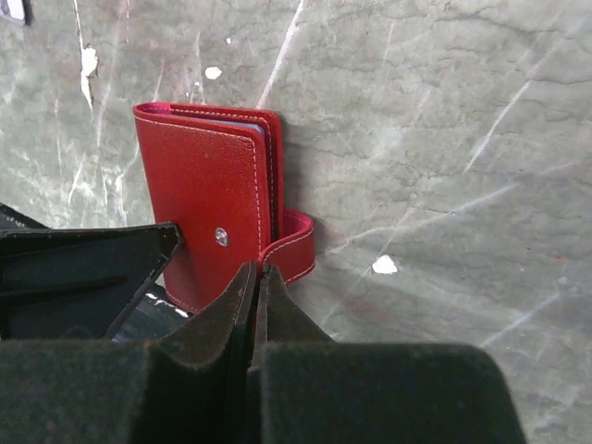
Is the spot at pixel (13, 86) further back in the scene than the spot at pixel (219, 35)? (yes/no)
Yes.
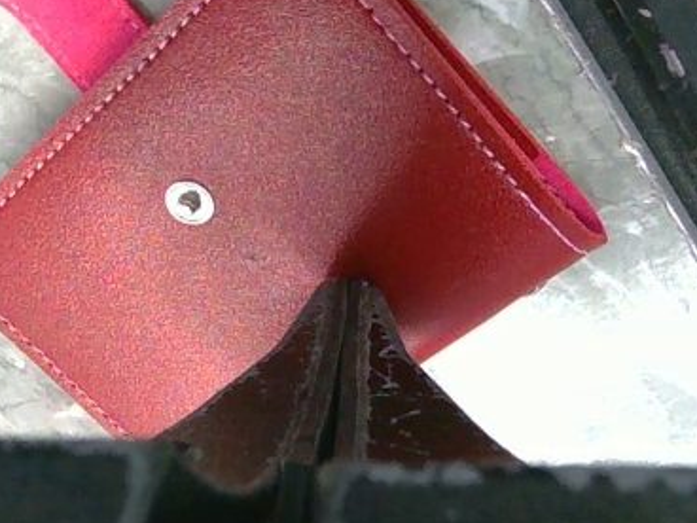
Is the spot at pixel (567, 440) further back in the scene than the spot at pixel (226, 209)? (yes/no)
Yes.
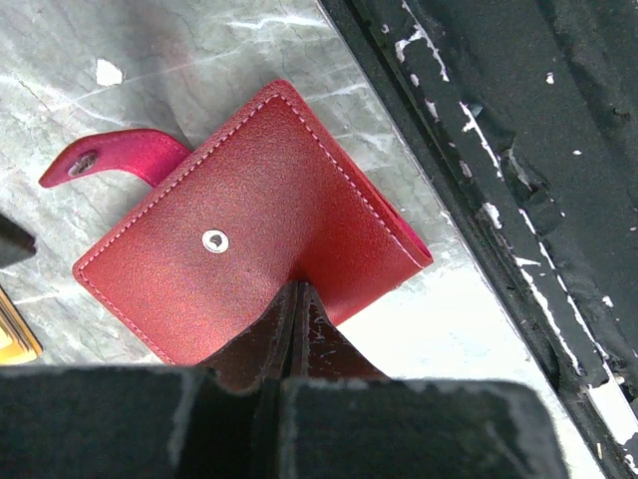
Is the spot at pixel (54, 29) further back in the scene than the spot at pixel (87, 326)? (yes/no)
No.
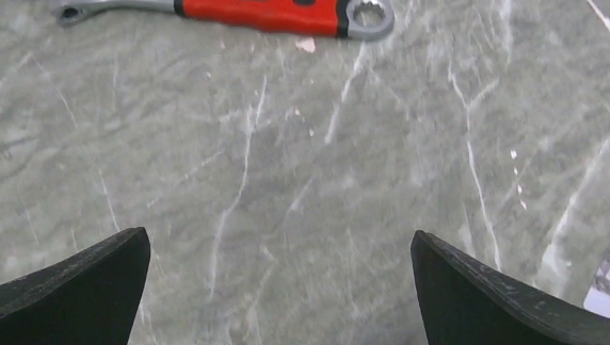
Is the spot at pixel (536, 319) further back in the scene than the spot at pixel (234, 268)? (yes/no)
No.
